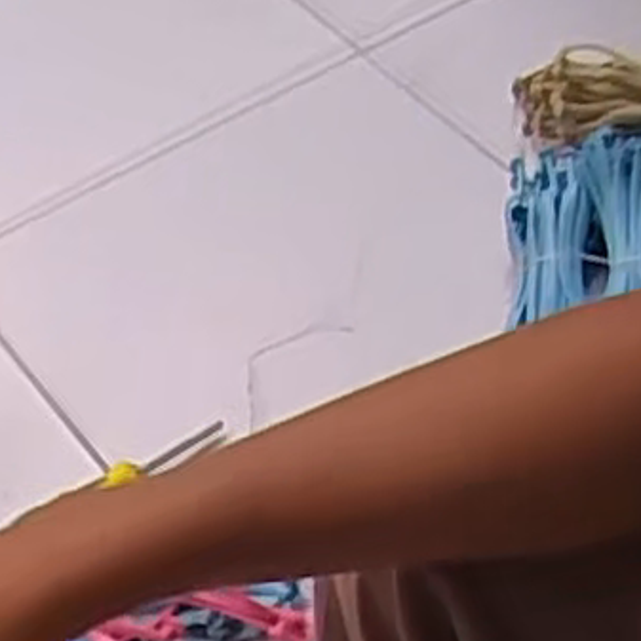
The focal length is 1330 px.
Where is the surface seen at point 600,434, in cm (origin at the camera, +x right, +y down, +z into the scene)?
(7.6, 3.1, 35.7)

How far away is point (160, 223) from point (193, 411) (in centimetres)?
15.3

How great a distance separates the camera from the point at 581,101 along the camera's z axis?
100.8cm

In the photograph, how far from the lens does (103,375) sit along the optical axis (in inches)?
42.09

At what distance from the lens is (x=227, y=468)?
1.226ft

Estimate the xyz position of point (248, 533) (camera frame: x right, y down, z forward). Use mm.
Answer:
(-20, 58, 360)

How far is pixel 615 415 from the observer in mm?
356

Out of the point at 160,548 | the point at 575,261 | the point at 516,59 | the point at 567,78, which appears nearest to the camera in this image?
the point at 160,548

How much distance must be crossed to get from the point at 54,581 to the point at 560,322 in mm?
154

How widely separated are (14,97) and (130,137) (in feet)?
0.35

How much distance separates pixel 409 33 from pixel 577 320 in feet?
2.71

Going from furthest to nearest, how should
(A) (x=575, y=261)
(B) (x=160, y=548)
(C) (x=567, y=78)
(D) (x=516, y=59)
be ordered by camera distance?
(D) (x=516, y=59) > (C) (x=567, y=78) > (A) (x=575, y=261) > (B) (x=160, y=548)

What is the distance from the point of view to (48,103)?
4.301 ft

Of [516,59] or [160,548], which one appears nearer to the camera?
[160,548]

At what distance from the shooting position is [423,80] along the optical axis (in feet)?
3.93

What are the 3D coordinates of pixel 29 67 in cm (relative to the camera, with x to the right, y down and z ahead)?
(-26.5, -23.0, 129.8)

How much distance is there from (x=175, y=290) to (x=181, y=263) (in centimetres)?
2.1

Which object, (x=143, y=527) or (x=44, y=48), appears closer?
(x=143, y=527)

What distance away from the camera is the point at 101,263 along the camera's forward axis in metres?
1.04

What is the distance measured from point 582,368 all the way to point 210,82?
0.98 metres

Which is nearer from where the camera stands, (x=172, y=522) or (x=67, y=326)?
(x=172, y=522)

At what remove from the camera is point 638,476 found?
35.7 centimetres

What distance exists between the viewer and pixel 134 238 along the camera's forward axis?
1.04 metres
